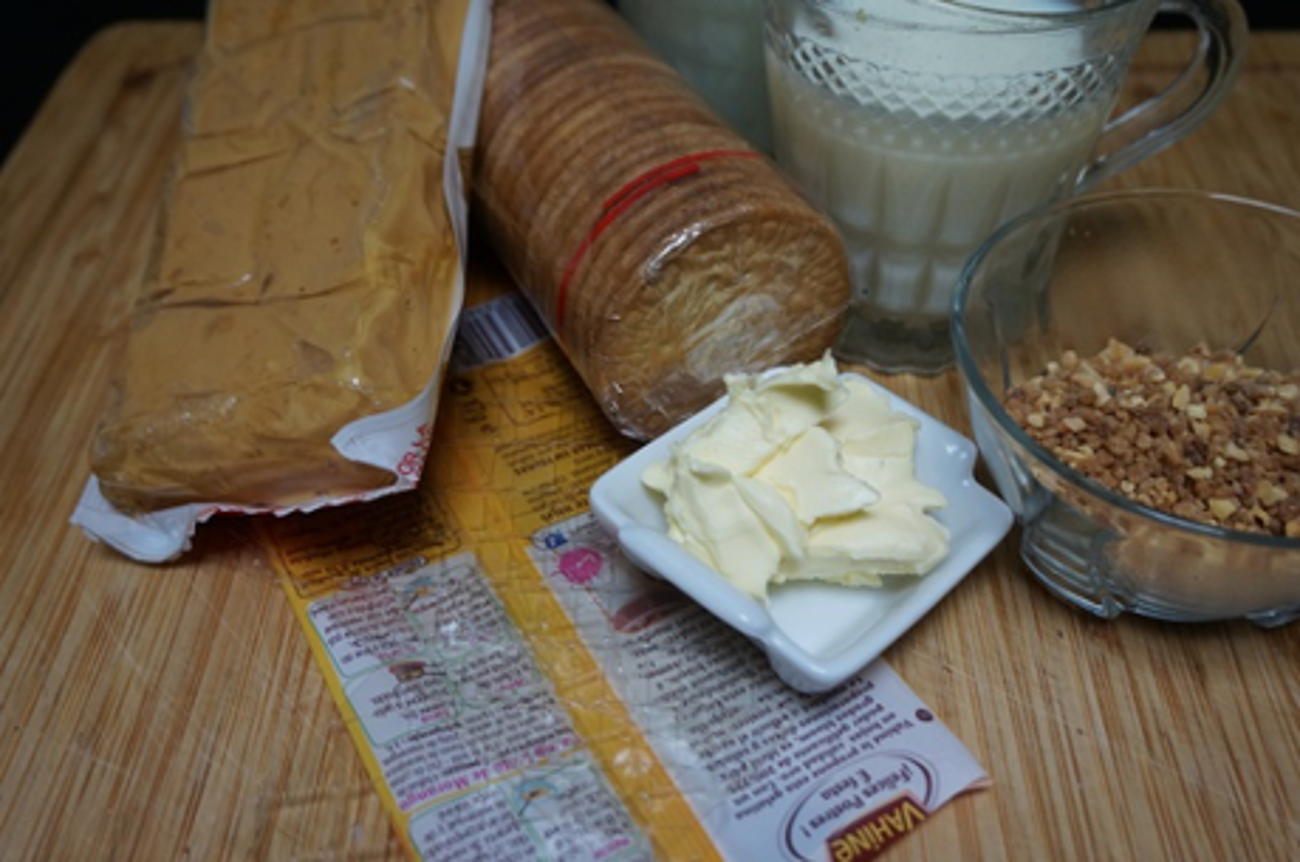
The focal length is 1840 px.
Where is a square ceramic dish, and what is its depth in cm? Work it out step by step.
Pixel: (812, 609)
Edge pixels: (631, 561), (1004, 535)
Size in pixels = √((1004 − 631)² + (561 − 535)²) = 374 px
Actual size ≈ 9.7 cm
Distance from the camera = focal length × actual size ÷ size in pixels = 1840 × 9.7 ÷ 374 = 47.7 cm
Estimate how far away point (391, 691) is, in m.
0.482
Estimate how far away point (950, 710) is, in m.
0.480
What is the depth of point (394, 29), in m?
0.560
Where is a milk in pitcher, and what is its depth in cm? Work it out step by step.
Pixel: (919, 182)
Edge pixels: (795, 179), (1072, 187)
Size in pixels = √((1072 − 795)² + (187 − 179)²) = 277 px
Actual size ≈ 8.1 cm
Distance from the camera = focal length × actual size ÷ size in pixels = 1840 × 8.1 ÷ 277 = 53.8 cm
